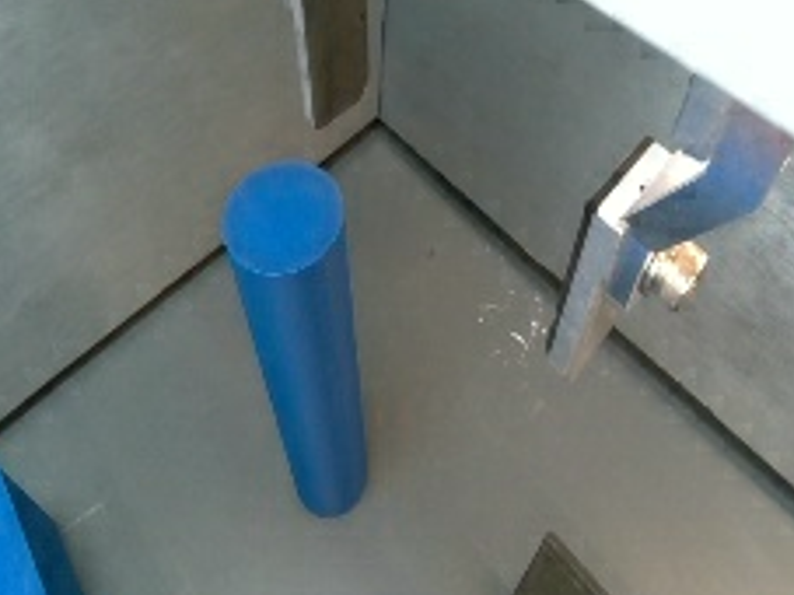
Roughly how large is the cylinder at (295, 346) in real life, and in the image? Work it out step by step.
Physical size ≈ 14.7 cm
Endpoints: (279, 166), (311, 511)
Size in the image = √((311 - 279)² + (511 - 166)²) = 346 px
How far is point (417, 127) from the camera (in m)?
0.41
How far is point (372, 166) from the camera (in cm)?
41.7
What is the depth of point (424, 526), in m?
0.29
